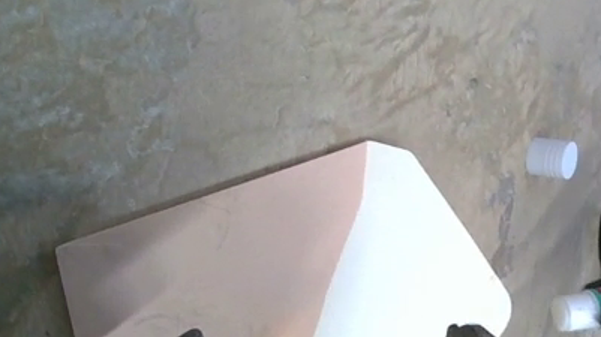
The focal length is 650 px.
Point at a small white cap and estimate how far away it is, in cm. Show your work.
Location: (553, 155)
Opposite edges: (528, 155), (576, 161)
Span in pixels = sqrt((576 - 528)^2 + (161 - 155)^2) = 48 px
True span: about 2.4 cm
Distance = focal length * true span / span in pixels = 650 * 2.4 / 48 = 32.5 cm
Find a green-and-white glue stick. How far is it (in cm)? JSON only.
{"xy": [579, 309], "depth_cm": 30.8}
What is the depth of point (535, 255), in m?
0.372
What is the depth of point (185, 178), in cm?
16.8
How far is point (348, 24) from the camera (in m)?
0.206
